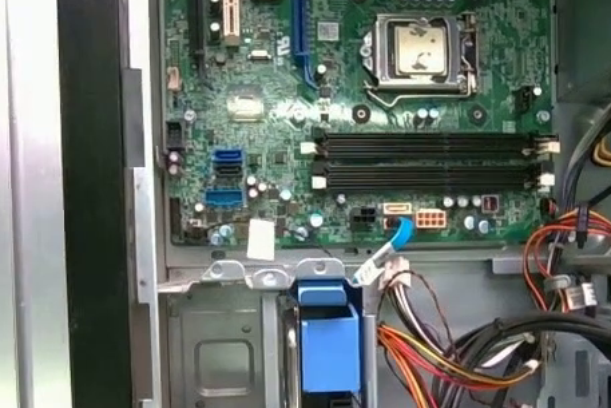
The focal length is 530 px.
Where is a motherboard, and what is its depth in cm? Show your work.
Position in the image: (350, 92)
Endpoints: (165, 100), (551, 100)
Apparent size = 551 - 165 = 386 px
Actual size: about 24.9 cm
Depth = focal length * actual size / apparent size = 530 * 24.9 / 386 = 34.2 cm
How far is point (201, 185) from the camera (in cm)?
32.8
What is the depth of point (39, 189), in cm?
16.7
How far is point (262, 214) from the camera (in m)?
0.330
